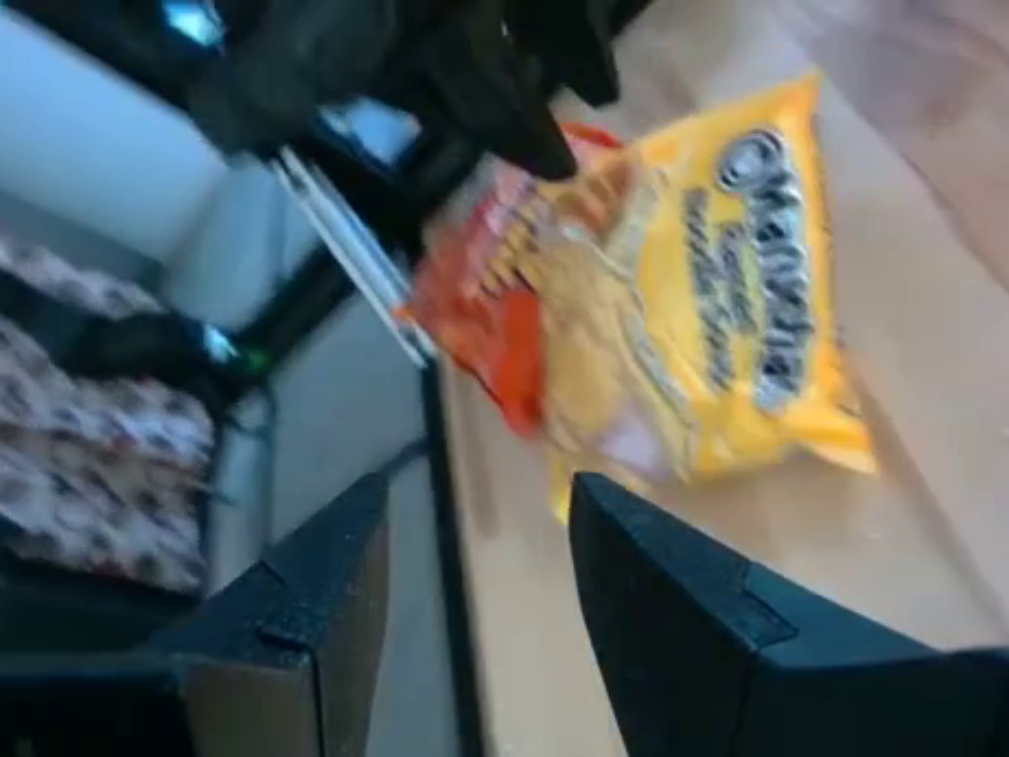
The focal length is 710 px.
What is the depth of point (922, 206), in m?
0.223
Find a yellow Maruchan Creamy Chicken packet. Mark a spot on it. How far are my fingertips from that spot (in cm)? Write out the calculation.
Where the fingertips would meet: pixel (494, 509), depth ≈ 10.9 cm
Yellow Maruchan Creamy Chicken packet: pixel (675, 263), depth ≈ 23.3 cm
Forward = object depth − fingertip depth = 23.3 − 10.9 = 12.4 cm
Right of the fingertips ≈ 7.2 cm
Down from the fingertips ≈ -6.0 cm
Distance = √(forward² + right² + down²) = √(12.4² + 7.2² + (-6.0)²) = 15.5 cm
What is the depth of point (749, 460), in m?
0.220
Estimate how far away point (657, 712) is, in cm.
7.6
